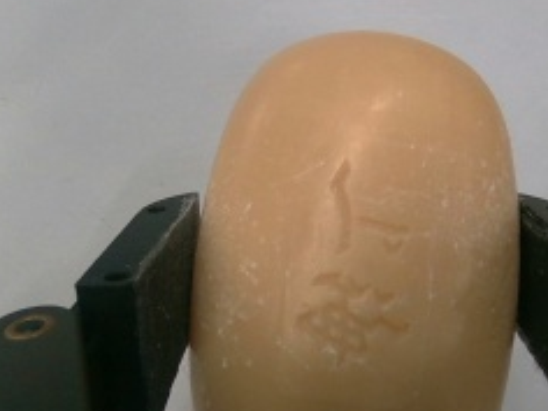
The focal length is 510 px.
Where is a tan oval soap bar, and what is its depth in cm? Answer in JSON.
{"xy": [354, 314], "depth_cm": 7.9}
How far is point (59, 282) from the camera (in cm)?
14.5
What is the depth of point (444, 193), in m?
0.084
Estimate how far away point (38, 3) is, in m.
0.161
